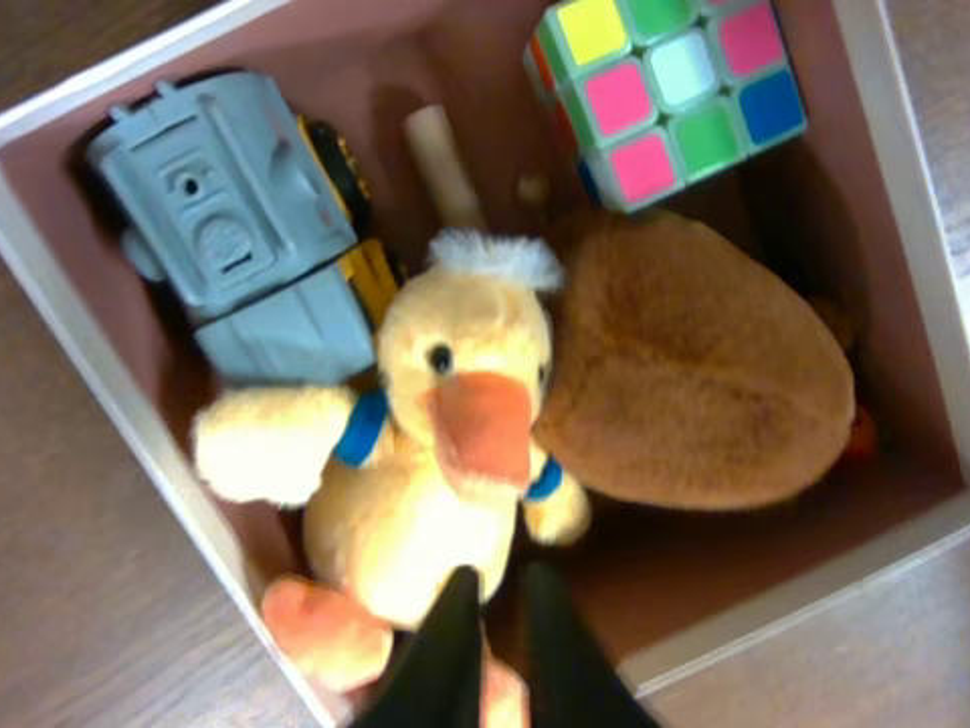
Prompt: To get to the yellow plush at x=411, y=512 in this view, which way must the brown plush at x=698, y=413 slide, left or right?
Response: Left

Prompt: With the gripper camera view in mind, would the brown plush at x=698, y=413 be narrower than 40 millimetres? Answer yes or no.
Response: No

